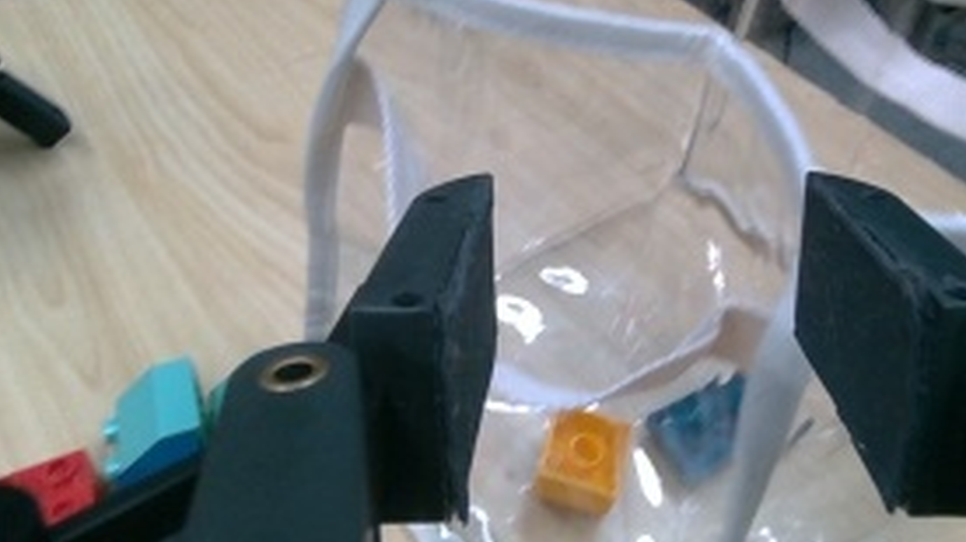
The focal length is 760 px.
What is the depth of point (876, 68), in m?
0.323
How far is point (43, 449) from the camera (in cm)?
28.4
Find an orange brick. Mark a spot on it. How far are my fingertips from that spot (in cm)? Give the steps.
Where the fingertips would meet: pixel (647, 223), depth ~ 11.2 cm
Orange brick: pixel (579, 466), depth ~ 28.6 cm
Ahead = object depth - fingertip depth = 28.6 - 11.2 = 17.4 cm
Right of the fingertips ~ -1.2 cm
Down from the fingertips ~ 10.2 cm
Distance = sqrt(ahead**2 + right**2 + down**2) = sqrt(17.4**2 + (-1.2)**2 + 10.2**2) = 20.2 cm
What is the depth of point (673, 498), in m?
0.310
